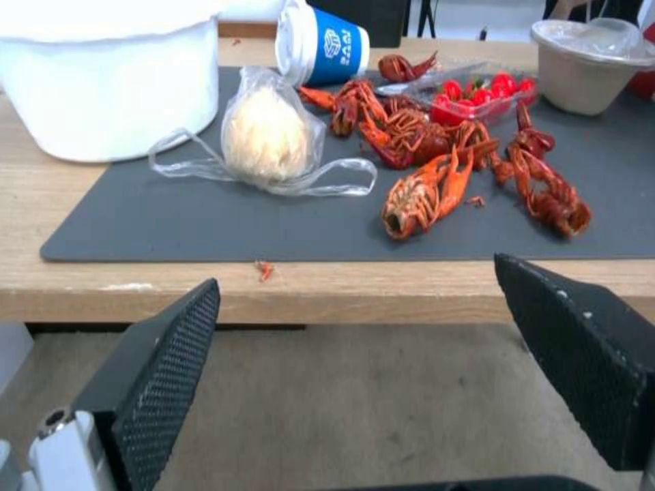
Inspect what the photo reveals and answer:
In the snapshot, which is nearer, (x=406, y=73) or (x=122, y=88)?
(x=122, y=88)

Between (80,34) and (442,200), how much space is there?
0.969 ft

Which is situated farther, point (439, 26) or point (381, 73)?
point (439, 26)

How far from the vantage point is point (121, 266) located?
0.231m

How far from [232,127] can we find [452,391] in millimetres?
1024

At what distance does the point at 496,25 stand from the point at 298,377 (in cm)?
299.3

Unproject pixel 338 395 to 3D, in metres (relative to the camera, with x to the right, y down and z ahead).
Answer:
(0.039, 0.331, 1.038)

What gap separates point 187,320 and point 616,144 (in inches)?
19.23

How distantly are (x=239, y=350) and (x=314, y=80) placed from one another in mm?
844

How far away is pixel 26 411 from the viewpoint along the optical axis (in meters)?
1.020

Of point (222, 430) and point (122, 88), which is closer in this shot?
point (122, 88)

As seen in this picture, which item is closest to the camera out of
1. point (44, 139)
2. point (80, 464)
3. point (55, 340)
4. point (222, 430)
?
point (80, 464)

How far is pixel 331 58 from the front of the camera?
457 millimetres

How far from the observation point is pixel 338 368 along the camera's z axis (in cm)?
110.4

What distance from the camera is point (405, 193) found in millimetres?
243

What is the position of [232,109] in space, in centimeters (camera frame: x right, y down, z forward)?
(-8.1, -9.3, 28.7)

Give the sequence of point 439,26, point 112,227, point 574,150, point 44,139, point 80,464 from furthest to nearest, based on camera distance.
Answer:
point 439,26 → point 574,150 → point 44,139 → point 112,227 → point 80,464

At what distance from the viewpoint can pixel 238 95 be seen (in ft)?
0.947

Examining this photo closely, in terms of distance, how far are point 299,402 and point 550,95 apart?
0.848m

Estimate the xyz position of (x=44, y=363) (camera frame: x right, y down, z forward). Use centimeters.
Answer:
(-95.8, 28.1, 113.2)

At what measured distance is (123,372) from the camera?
7.7 centimetres

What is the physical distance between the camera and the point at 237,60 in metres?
0.579

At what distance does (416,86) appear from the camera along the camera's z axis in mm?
449
